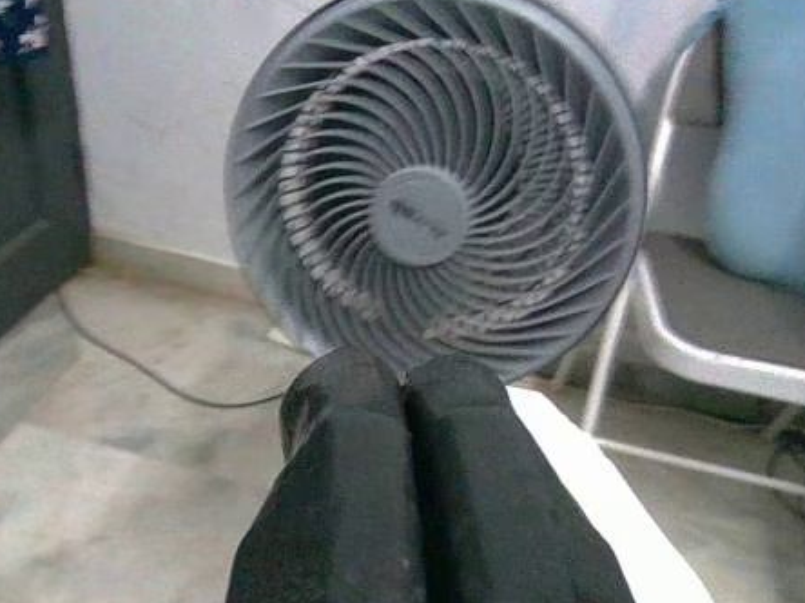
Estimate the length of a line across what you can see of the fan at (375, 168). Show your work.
Physical size ~ 24.5 cm
Edges: (226, 159), (644, 187)
Apparent size = sqrt((644 - 226)**2 + (187 - 159)**2) = 419 px
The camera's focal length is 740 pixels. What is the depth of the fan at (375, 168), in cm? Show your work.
Distance = focal length * physical size / apparent size = 740 * 24.5 / 419 = 43.3 cm
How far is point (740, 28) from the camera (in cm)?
90.5
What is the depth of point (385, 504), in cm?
6.3
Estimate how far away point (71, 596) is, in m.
0.940
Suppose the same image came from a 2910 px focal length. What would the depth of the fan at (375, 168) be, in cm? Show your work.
Distance = focal length * physical size / apparent size = 2910 * 24.5 / 419 = 170.2 cm
